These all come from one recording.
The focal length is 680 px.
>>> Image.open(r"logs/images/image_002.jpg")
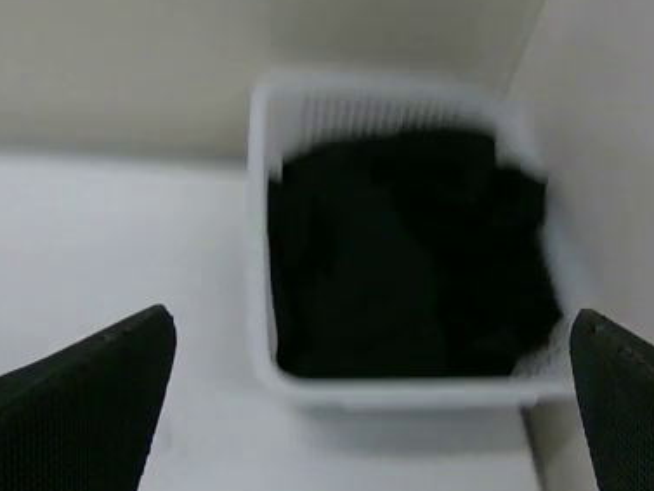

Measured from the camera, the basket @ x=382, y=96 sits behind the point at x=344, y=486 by 0.137 m.
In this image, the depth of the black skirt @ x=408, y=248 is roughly 0.614 m.
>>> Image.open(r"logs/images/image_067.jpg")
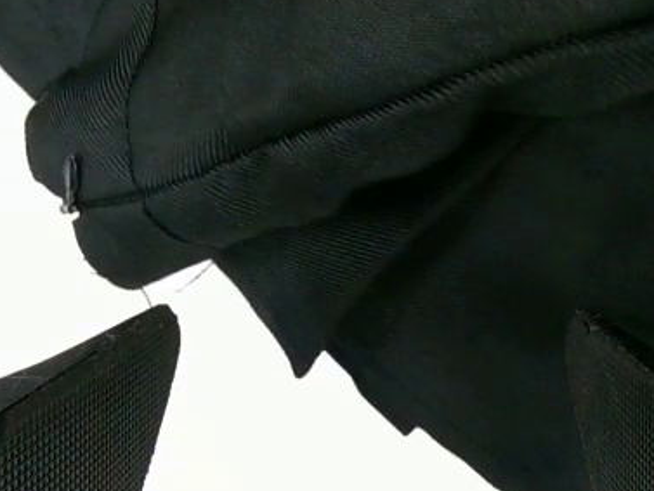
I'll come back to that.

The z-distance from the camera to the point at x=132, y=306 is 0.244 m.
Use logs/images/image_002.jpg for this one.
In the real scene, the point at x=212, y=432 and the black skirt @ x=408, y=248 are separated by 0.227 m, point to point.
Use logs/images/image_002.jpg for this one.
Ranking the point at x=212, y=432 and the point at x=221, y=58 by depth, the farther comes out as the point at x=221, y=58.
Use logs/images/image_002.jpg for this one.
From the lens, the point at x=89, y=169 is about 0.712 m away.
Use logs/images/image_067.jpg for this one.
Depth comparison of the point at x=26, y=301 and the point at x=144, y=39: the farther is the point at x=26, y=301.
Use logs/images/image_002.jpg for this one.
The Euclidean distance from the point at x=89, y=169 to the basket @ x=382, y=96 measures 0.305 m.
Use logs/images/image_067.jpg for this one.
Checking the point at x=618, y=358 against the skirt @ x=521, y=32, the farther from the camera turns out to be the point at x=618, y=358.
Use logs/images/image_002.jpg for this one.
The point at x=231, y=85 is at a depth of 0.665 m.
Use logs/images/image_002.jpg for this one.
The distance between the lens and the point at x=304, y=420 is 0.561 m.
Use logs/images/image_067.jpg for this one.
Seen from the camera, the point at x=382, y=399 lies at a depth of 0.181 m.
